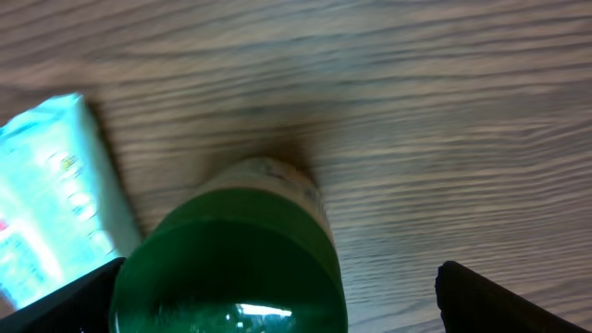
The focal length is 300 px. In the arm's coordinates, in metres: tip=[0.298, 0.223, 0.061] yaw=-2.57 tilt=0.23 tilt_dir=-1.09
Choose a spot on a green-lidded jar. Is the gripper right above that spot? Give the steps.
Green-lidded jar: pixel (231, 271)
Where the gripper would land: (291, 204)
Offset right in the picture: about -0.013 m
Offset up in the picture: about 0.018 m (measured in the arm's xy plane; from this camera angle, the point appears below the landing spot)
Picture right, in the arm's axes = (cos(yaw), sin(yaw)) = (cos(-2.57), sin(-2.57)) = (-0.841, -0.541)
Picture up, in the arm's axes = (-sin(yaw), cos(yaw)) = (0.541, -0.841)
Move = offset right * picture right + offset up * picture up = -0.013 * (-0.841, -0.541) + 0.018 * (0.541, -0.841) = (0.021, -0.008) m
Goal = tip + move = (0.298, 0.223) + (0.021, -0.008) = (0.319, 0.215) m
Length of the move = sqrt(0.021^2 + (-0.008)^2) = 0.022 m
Lined up (within 0.02 m)? 0.022 >= 0.02, so no
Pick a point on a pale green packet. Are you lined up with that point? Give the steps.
Pale green packet: pixel (68, 230)
Where the gripper would land: (291, 204)
Offset right in the picture: about -0.104 m
Offset up in the picture: about -0.004 m
Picture right, in the arm's axes = (cos(yaw), sin(yaw)) = (cos(-2.57), sin(-2.57)) = (-0.841, -0.541)
Picture up, in the arm's axes = (-sin(yaw), cos(yaw)) = (0.541, -0.841)
Move = offset right * picture right + offset up * picture up = -0.104 * (-0.841, -0.541) + (-0.004) * (0.541, -0.841) = (0.085, 0.060) m
Goal = tip + move = (0.298, 0.223) + (0.085, 0.060) = (0.383, 0.283) m
Length of the move = sqrt(0.085^2 + 0.060^2) = 0.104 m
Lined up (within 0.02 m)? 0.104 >= 0.02, so no
